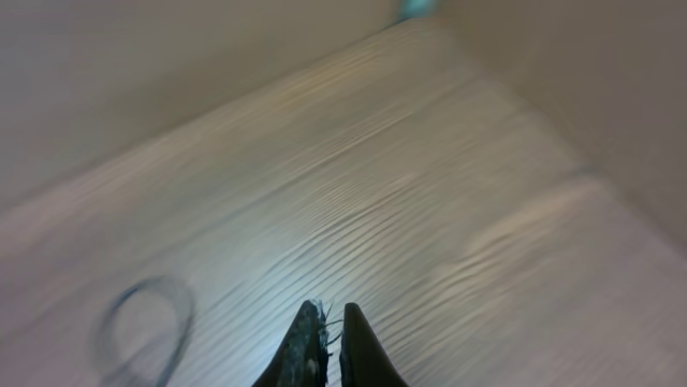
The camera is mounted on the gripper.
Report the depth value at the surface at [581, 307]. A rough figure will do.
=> 41cm.
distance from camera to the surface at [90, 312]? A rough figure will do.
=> 40cm.
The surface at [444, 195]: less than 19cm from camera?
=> No.
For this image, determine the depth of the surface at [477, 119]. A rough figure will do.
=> 53cm.
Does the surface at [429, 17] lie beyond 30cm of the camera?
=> Yes.
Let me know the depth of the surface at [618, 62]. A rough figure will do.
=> 41cm.
